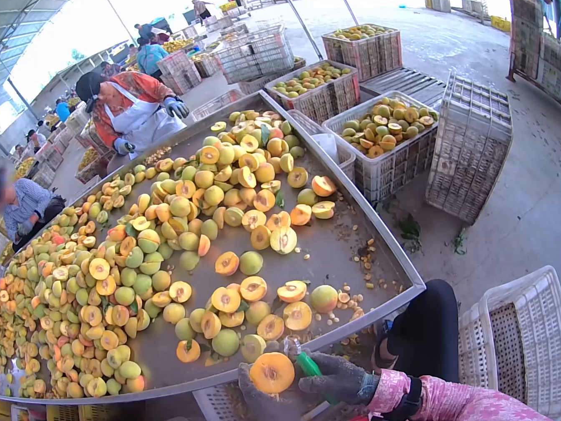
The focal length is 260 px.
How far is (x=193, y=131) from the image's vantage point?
1.171m

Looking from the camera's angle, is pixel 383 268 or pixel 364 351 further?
pixel 364 351

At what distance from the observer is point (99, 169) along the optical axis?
1.782m

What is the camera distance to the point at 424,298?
1.509ft

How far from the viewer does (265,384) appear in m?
0.321

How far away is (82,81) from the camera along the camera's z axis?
89.6 cm

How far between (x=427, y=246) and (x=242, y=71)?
5.181 ft

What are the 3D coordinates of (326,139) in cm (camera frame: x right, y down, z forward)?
(19.2, -28.8, 101.1)

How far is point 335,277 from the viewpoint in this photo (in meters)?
0.568

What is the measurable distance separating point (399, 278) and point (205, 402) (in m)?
0.593

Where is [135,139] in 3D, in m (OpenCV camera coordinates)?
(-0.904, -0.468, 1.395)

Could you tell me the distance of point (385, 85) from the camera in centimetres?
150.0

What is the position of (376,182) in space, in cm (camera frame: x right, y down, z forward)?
(40.8, -11.9, 103.0)

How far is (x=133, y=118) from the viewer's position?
4.089ft

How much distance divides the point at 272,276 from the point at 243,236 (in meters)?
0.195

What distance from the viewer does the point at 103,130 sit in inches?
47.83

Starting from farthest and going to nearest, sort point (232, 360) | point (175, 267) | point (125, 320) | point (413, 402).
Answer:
point (175, 267) → point (125, 320) → point (232, 360) → point (413, 402)

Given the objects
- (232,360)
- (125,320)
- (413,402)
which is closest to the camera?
(413,402)

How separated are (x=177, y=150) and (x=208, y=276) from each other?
73.2 centimetres

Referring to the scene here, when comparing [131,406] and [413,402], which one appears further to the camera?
[131,406]

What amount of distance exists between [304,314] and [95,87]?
4.413 feet

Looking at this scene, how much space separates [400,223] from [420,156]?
1.146 ft

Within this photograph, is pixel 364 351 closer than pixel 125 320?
No
